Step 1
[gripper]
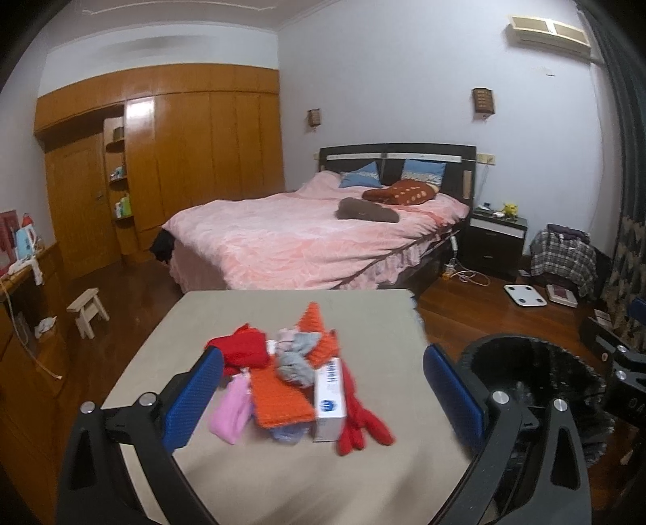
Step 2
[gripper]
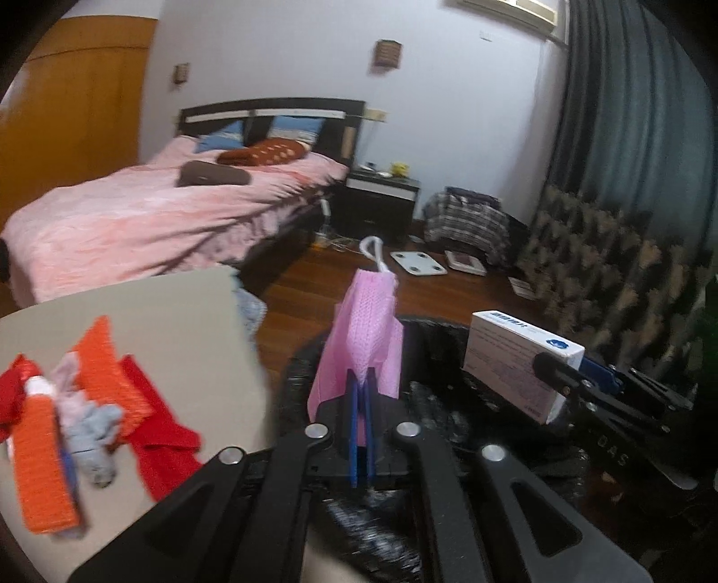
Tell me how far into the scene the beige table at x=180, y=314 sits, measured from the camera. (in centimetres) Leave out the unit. 31.8
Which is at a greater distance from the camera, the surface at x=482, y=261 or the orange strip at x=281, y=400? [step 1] surface at x=482, y=261
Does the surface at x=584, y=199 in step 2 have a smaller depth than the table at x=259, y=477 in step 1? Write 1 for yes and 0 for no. 0
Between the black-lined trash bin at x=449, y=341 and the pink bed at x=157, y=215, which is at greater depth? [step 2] pink bed
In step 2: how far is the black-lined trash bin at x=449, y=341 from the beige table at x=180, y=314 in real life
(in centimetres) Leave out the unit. 38.1
